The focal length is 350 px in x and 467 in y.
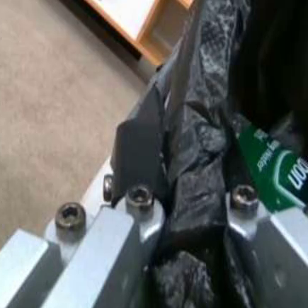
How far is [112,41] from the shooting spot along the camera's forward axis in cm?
176.9

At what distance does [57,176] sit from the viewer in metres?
0.927

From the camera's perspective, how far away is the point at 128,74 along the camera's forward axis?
1.648m

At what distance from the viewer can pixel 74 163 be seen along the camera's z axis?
39.43 inches

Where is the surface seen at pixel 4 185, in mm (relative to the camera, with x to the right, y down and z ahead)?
(-351, 54, 794)

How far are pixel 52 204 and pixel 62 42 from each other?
0.733 metres

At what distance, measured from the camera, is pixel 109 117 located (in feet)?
4.225

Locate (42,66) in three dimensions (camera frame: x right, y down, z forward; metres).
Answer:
(-0.400, -0.236, 1.205)

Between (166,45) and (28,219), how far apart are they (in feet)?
3.755

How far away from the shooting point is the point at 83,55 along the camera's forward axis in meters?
1.461

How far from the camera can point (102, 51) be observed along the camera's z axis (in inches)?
63.34

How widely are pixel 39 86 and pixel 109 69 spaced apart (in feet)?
1.547

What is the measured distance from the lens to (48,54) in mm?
1282

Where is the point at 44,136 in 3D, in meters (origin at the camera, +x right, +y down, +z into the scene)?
(-0.318, -0.038, 0.984)

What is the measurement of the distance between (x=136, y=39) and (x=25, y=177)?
0.795 meters

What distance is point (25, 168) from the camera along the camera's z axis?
0.869m

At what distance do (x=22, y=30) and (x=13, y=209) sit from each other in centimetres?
69.5
